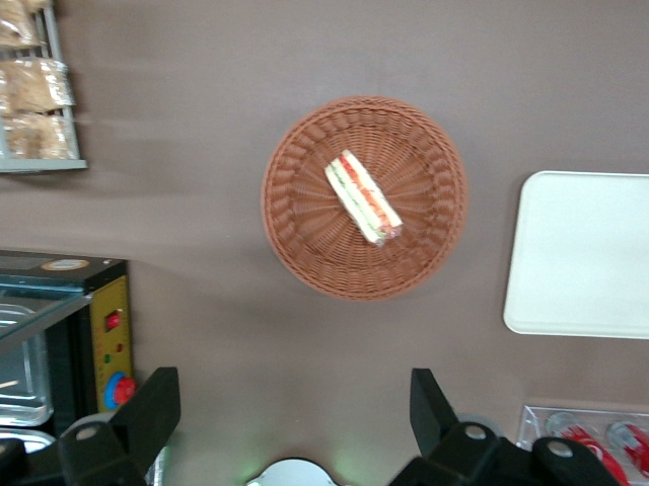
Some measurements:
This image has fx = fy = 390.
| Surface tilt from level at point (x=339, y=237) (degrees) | 1° |
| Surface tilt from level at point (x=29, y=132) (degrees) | 22° |
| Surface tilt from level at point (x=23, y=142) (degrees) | 18° |
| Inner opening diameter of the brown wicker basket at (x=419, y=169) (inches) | 10.8 inches |
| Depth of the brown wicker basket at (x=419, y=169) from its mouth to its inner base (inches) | 1.9 inches |
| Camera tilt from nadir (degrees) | 13° |
